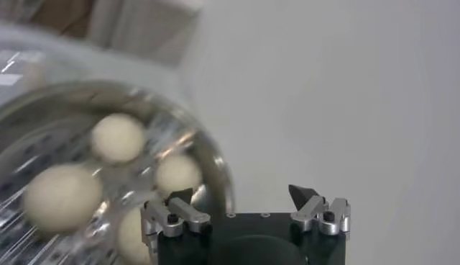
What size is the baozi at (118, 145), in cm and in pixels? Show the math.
True span: about 7.7 cm
Opposite edges: (118, 113), (118, 163)
Apparent span = 163 - 113 = 50 px
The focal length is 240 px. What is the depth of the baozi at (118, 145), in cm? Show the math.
Depth = focal length * true span / apparent span = 240 * 7.7 / 50 = 37.0 cm
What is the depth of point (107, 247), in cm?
28.7
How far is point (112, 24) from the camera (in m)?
1.32
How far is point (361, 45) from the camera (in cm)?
43.0
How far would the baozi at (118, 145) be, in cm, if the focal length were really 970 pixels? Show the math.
Depth = focal length * true span / apparent span = 970 * 7.7 / 50 = 149.4 cm
